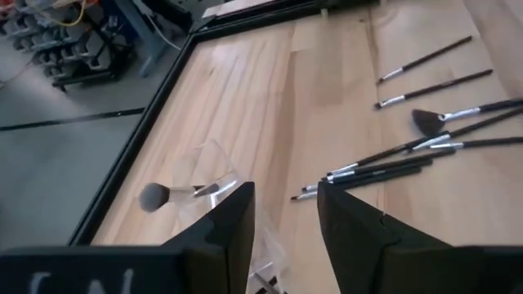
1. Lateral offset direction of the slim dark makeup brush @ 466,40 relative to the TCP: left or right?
right
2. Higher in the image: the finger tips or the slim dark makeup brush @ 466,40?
the slim dark makeup brush @ 466,40
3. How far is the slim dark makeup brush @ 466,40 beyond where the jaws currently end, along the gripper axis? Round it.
0.30 meters
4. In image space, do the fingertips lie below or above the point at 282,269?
above
